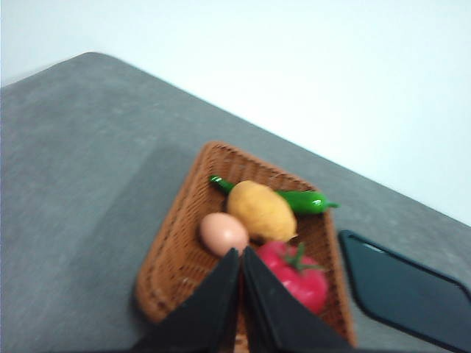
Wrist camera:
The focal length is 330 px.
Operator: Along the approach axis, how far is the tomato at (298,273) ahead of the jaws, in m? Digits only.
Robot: 0.151
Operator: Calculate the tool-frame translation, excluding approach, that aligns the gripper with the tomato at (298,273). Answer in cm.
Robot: 5.2 to the right, 12.0 down
